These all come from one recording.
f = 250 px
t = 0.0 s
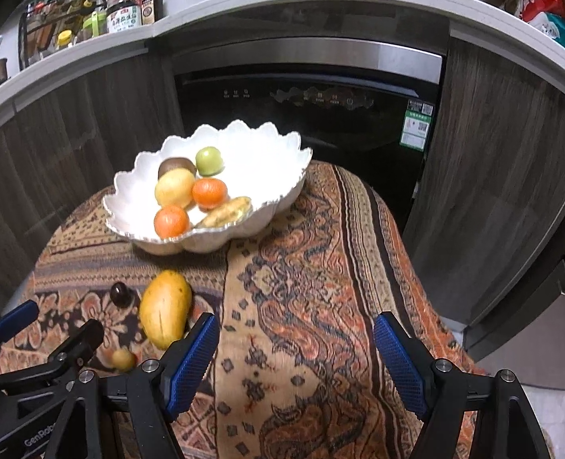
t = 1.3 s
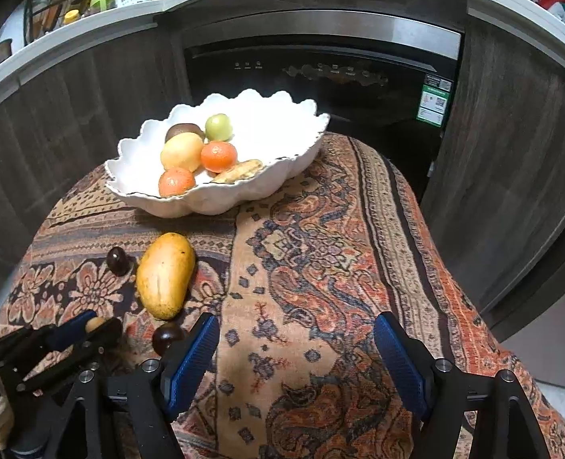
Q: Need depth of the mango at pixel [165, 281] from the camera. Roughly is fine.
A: around 17 cm
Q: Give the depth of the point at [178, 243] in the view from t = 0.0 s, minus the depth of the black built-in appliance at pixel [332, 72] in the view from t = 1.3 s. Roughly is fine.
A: -15 cm
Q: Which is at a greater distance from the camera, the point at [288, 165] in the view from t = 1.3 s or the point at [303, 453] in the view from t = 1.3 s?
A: the point at [288, 165] in the view from t = 1.3 s
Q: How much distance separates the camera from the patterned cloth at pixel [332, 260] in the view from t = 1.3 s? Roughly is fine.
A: around 21 cm
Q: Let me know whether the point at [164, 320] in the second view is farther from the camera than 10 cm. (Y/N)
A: Y
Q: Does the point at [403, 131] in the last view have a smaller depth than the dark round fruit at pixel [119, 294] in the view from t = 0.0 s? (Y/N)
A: N
